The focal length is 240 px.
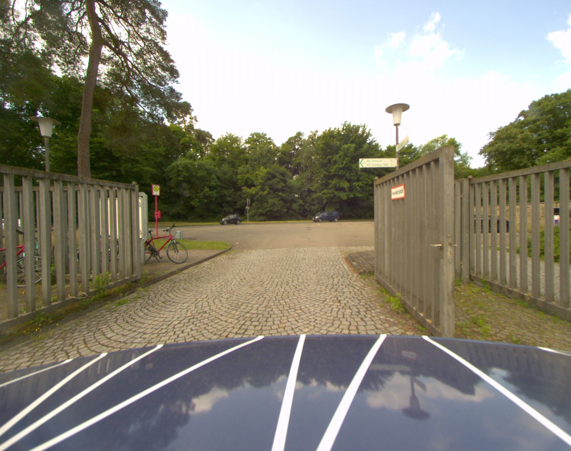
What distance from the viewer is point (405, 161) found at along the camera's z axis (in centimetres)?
4653

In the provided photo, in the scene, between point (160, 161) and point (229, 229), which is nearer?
point (229, 229)

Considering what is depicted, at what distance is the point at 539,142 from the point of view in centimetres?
3583

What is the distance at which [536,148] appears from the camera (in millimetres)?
38423

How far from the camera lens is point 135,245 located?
222 inches

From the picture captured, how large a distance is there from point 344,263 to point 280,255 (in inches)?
126

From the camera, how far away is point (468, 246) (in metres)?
4.63

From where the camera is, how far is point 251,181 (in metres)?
44.5

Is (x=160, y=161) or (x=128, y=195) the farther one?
(x=160, y=161)

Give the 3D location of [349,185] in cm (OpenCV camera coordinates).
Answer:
(1207, -755, 4333)

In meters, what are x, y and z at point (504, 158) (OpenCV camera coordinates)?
(36.50, -11.14, 36.48)

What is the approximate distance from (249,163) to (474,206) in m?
47.0

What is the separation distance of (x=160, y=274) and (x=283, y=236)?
1115 cm

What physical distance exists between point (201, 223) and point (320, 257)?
31.2 meters

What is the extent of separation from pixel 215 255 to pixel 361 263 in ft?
20.0

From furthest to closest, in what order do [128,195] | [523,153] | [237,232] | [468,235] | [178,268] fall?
1. [523,153]
2. [237,232]
3. [178,268]
4. [128,195]
5. [468,235]

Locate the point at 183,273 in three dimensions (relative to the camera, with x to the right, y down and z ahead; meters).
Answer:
(-3.01, 1.41, 7.39)

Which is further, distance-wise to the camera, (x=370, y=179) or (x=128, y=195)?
(x=370, y=179)

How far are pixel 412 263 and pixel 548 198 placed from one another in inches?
85.7

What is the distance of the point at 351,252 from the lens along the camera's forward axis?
32.3 ft

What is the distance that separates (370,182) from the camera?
41667 mm

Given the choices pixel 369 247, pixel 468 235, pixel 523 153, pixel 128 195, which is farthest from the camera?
pixel 523 153

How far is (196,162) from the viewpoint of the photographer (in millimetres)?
39494
